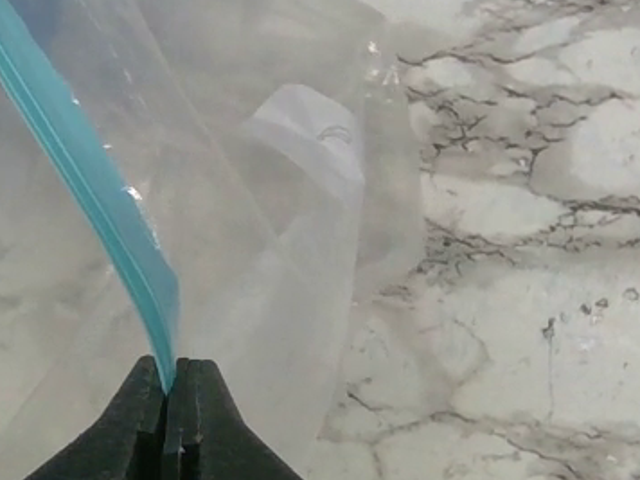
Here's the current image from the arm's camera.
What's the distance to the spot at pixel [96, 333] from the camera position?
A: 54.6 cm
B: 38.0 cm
B: 38.0 cm
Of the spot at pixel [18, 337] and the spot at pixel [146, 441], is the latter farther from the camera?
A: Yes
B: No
B: No
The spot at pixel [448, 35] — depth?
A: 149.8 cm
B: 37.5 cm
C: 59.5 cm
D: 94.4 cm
B: 37.5 cm
